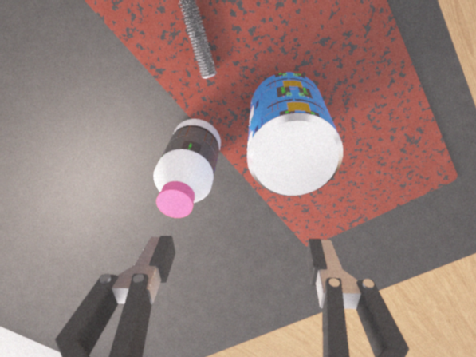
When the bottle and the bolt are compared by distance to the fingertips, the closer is the bottle.
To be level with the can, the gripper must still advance 8.7 centimeters.
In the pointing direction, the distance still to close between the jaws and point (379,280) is 21.5 centimeters.
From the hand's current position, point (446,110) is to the right.
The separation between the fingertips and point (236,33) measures 21.0 centimeters.
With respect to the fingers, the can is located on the right.
